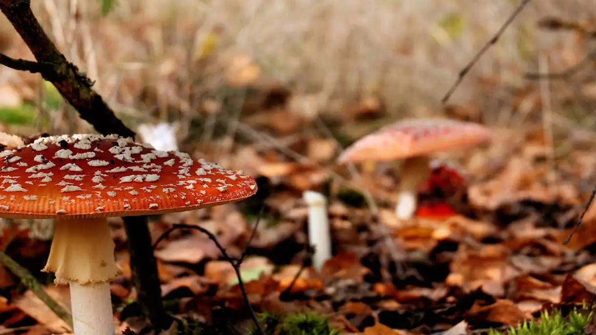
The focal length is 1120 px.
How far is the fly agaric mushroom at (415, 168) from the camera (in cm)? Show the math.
Endpoints: (487, 127), (398, 217)
True span: about 8.6 cm
Apparent span = sqrt((487 - 398)^2 + (217 - 127)^2) = 127 px
Depth = focal length * true span / apparent span = 1120 * 8.6 / 127 = 75.8 cm
